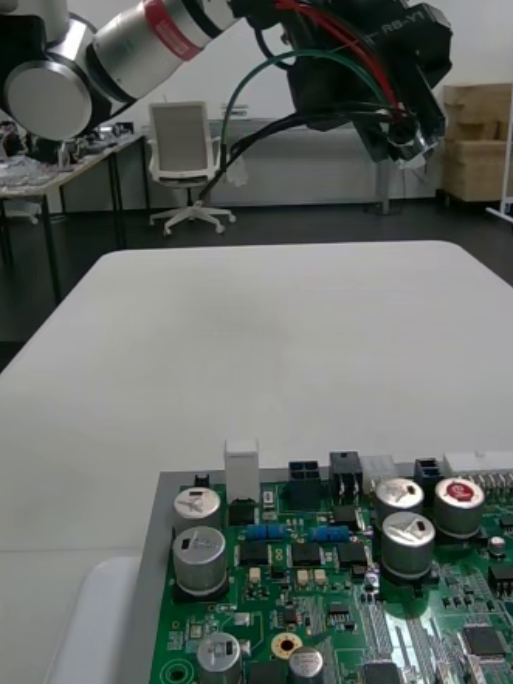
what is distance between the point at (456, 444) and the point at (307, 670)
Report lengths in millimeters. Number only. 418
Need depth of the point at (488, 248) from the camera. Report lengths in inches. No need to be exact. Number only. 153
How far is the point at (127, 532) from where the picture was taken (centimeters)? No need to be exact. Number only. 46
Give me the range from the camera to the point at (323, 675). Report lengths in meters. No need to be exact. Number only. 0.17
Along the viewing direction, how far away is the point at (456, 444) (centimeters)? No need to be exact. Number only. 55
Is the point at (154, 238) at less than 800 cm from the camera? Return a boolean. True
